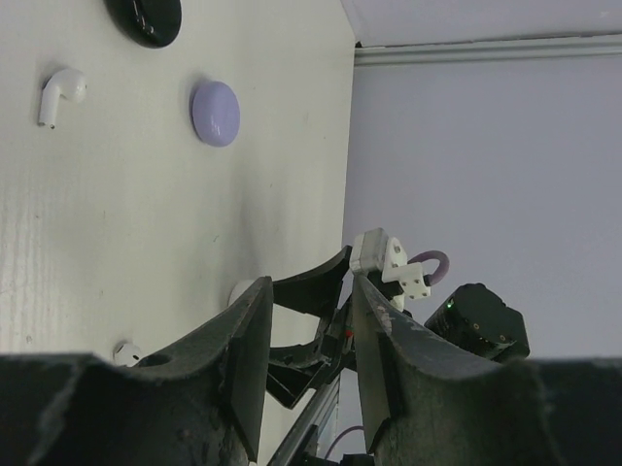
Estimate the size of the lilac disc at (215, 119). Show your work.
Real size ≈ 4.7 cm
Opposite edges: (215, 82), (215, 146)
Size in pixels = 146 − 82 = 64 px
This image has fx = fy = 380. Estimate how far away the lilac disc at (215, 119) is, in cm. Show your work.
Depth = focal length × real size / size in pixels = 380 × 4.7 / 64 = 27.9 cm
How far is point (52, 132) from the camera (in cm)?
17.9
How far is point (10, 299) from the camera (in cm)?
16.6
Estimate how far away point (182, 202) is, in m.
0.28
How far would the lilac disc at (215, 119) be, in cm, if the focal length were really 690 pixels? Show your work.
Depth = focal length × real size / size in pixels = 690 × 4.7 / 64 = 50.7 cm
